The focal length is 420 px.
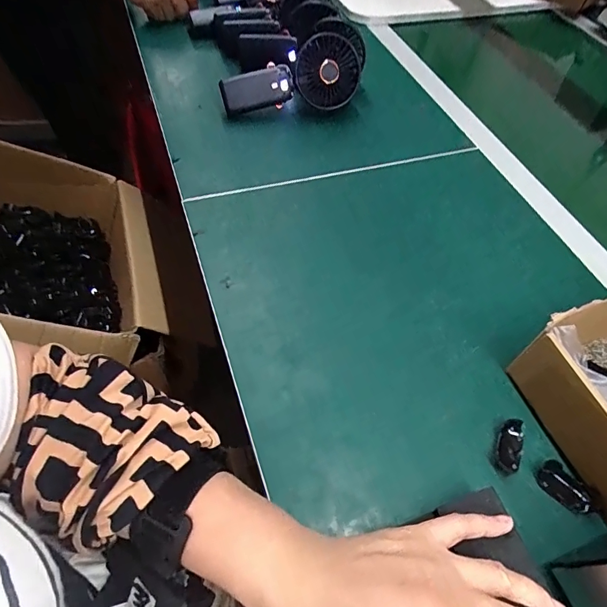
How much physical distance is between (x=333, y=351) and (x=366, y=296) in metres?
0.076

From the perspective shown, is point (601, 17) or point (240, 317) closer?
point (240, 317)

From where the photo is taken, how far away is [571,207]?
1.351 m

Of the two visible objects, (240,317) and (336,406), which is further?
(240,317)

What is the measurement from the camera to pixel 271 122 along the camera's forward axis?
0.717m

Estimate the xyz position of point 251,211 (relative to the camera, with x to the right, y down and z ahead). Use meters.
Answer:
(-0.063, -0.112, 0.515)

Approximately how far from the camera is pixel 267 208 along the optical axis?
0.522 m

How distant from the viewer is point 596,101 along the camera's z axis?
939 mm

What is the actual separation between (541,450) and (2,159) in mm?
1152

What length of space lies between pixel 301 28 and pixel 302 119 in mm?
173

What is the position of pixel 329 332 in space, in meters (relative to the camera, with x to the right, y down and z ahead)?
(0.026, 0.029, 0.414)

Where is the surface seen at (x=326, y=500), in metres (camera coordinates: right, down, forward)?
(0.017, 0.150, 0.324)

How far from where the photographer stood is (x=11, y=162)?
0.965 meters

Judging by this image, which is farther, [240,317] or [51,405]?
[240,317]

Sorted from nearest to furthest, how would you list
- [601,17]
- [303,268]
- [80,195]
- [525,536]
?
[525,536] → [303,268] → [601,17] → [80,195]

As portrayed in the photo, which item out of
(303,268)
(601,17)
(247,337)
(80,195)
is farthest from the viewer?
(80,195)

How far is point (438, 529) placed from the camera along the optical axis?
265 mm

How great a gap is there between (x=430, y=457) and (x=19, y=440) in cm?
29.7

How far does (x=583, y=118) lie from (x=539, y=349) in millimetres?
924

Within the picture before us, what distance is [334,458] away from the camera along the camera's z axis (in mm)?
339

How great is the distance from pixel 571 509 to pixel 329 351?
0.226m

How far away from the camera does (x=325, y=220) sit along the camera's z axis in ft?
1.629

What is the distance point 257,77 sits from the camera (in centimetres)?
65.6
